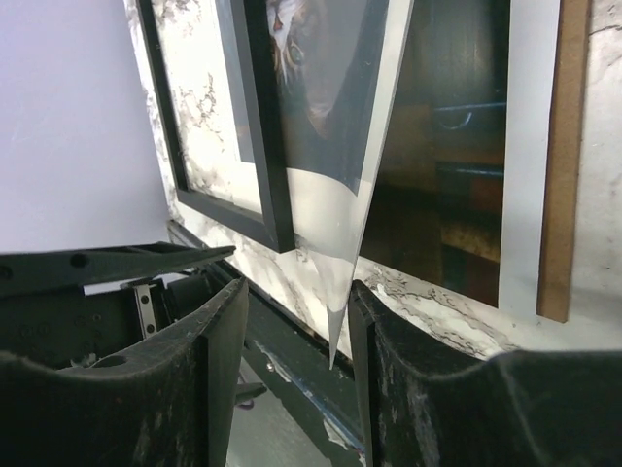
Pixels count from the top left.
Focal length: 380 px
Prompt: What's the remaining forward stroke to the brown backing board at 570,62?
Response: 0.035 m

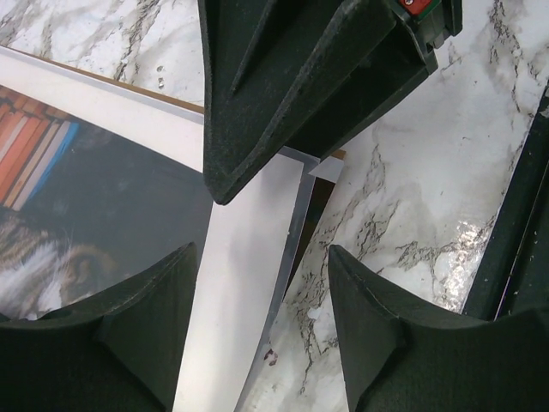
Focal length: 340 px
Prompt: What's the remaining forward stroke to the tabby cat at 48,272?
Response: 0.037 m

